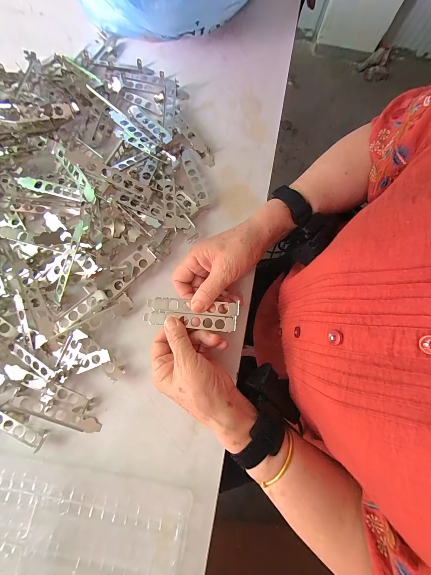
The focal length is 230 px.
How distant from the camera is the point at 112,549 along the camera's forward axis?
0.281 metres

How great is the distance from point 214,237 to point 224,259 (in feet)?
0.113

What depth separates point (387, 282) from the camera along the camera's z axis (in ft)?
0.565

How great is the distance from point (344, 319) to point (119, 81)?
49.6 centimetres

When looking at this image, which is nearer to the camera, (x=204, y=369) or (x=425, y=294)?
(x=425, y=294)

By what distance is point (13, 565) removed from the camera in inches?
10.83

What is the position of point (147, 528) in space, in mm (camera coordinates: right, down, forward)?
(-84, 295, 288)

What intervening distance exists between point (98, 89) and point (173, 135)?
0.151 metres

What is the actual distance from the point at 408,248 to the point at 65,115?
0.492 m

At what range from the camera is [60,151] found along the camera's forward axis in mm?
341

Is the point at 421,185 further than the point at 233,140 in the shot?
No

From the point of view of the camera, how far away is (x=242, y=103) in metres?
0.409

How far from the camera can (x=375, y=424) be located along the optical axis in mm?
168

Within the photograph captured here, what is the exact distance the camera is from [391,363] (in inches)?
6.63

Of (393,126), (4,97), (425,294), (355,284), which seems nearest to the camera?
(425,294)

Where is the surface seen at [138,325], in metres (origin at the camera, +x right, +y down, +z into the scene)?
(-0.110, 0.055, 0.337)

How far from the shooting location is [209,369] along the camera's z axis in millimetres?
262

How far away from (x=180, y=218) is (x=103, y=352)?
217 millimetres

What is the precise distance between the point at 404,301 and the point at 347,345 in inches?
2.08

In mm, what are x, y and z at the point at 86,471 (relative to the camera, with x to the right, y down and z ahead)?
(-165, 235, 300)

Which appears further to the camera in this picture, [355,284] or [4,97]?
[4,97]

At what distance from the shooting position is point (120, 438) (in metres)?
0.309

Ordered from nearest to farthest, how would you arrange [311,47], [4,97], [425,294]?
[425,294]
[4,97]
[311,47]
